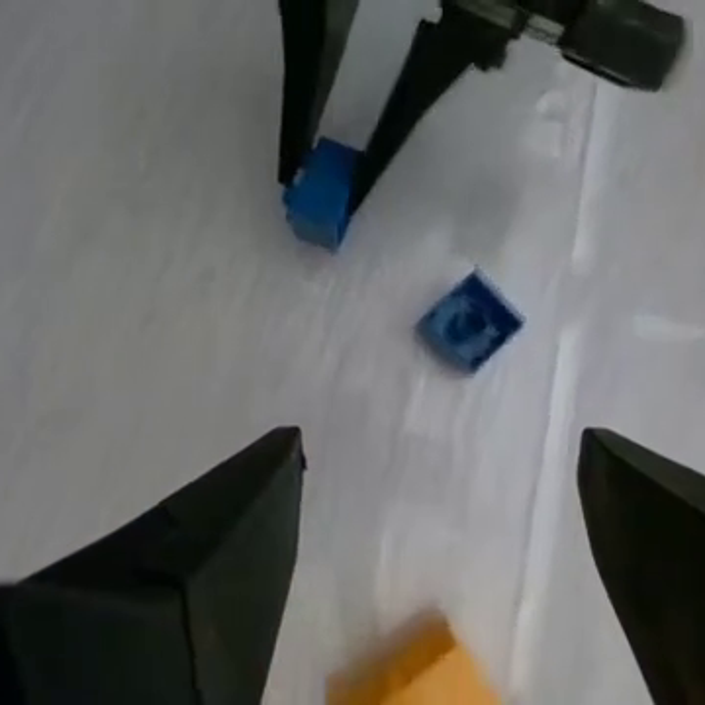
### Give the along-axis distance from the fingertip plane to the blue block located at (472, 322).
About 165 mm, forward only.

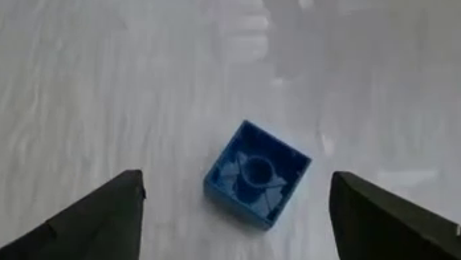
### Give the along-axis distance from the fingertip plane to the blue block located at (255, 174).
About 64 mm, forward only.

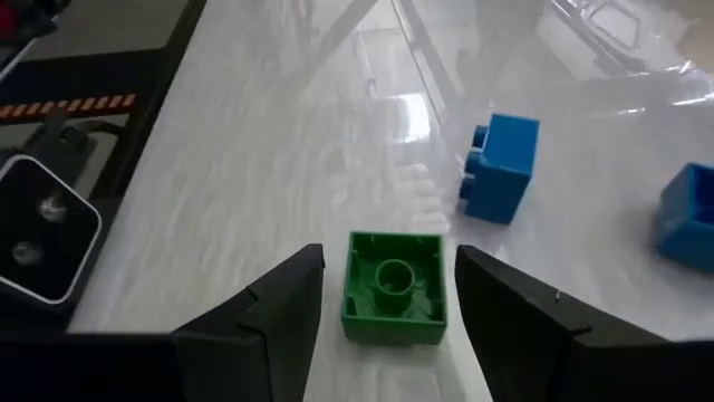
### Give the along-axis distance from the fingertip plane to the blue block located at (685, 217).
About 18 mm, forward only.

